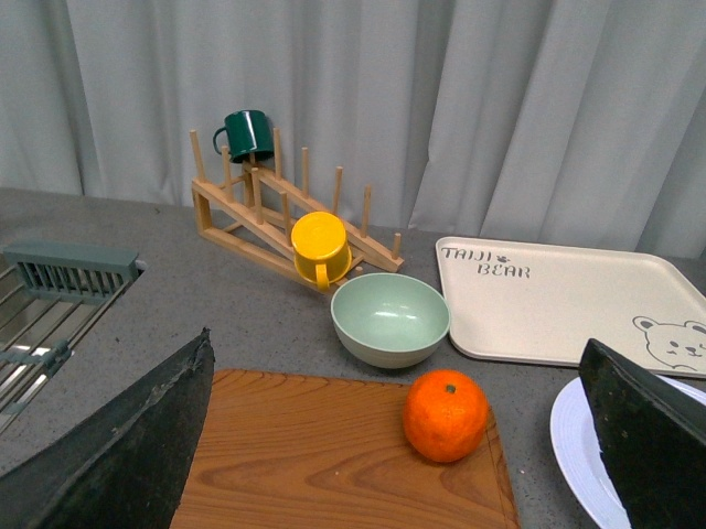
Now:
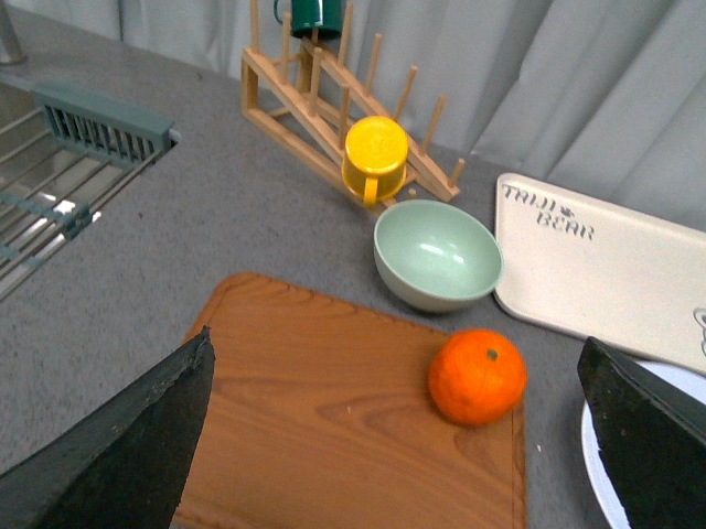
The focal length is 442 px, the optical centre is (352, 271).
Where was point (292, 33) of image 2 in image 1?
[232, 160]
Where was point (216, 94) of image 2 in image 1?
[174, 222]
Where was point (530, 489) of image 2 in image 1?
[520, 511]
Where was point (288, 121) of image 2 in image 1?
[242, 233]
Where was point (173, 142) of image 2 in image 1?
[140, 271]
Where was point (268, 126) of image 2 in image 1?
[224, 240]
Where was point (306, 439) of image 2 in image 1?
[300, 509]
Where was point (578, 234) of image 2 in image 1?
[516, 275]
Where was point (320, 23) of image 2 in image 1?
[255, 148]
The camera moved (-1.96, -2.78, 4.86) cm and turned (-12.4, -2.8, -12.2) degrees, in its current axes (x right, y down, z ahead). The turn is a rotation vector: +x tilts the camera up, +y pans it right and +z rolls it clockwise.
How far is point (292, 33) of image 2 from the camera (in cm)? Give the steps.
Match in image 1: (232, 160)
Lens distortion: small
Without the rotation = (232, 160) rotated by (12.4, 2.8, 12.2) degrees = (284, 30)
Disparity in x = 284 - 292 = -8 px, too small to triangulate
Estimated depth ≈ 61.2 cm
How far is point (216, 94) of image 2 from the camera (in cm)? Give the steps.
Match in image 1: (174, 222)
Lens distortion: small
Without the rotation = (174, 222) rotated by (12.4, 2.8, 12.2) degrees = (214, 87)
Disparity in y = 87 - 94 = -7 px, too small to triangulate
Estimated depth ≈ 68.2 cm
